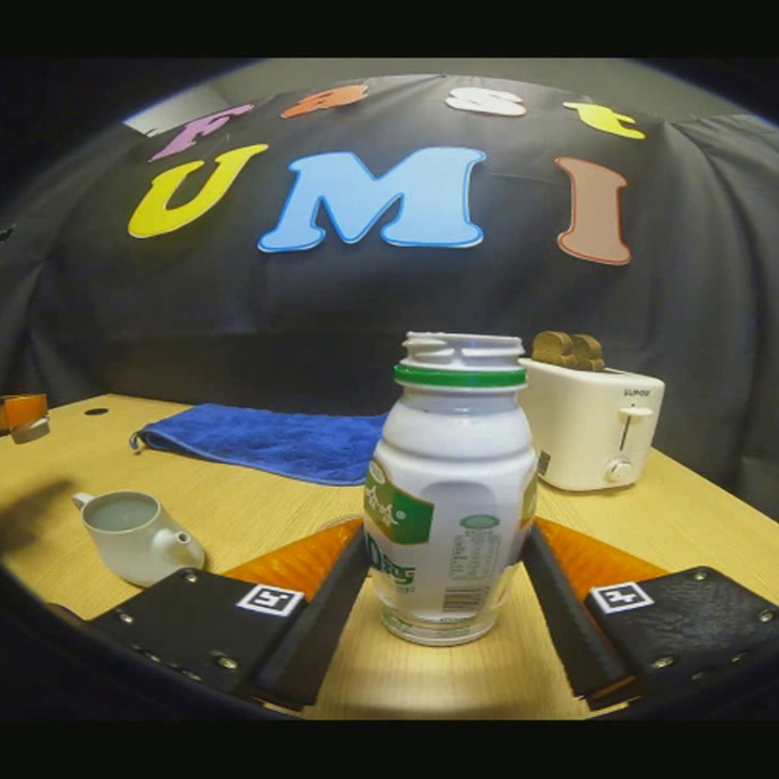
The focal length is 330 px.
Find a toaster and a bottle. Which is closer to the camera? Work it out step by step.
Toaster: pixel (590, 427), depth ~ 28.2 cm
Bottle: pixel (449, 487), depth ~ 9.4 cm
Compare the depths: 9.4 < 28.2
Closer to the camera: bottle
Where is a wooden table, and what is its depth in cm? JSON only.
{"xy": [682, 519], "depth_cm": 23.8}
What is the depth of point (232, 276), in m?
0.430
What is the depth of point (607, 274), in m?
0.403
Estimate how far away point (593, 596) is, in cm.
6.8
